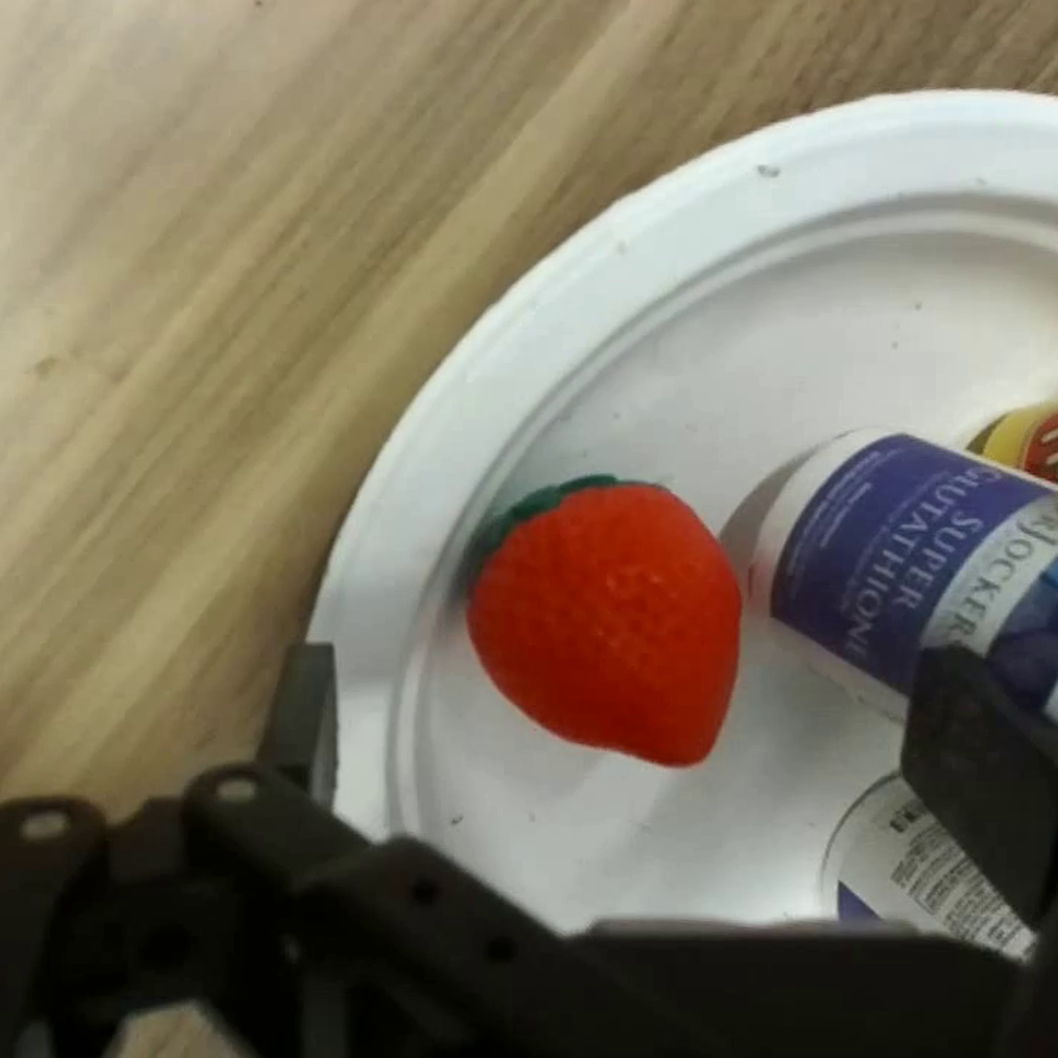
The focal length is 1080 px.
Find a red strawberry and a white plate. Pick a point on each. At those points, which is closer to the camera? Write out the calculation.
Red strawberry: pixel (604, 589), depth ≈ 16.4 cm
White plate: pixel (930, 259), depth ≈ 19.2 cm
Depths: 16.4 < 19.2
Answer: red strawberry
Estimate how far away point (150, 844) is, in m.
0.114
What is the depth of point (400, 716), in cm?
18.8
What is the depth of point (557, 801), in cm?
21.5
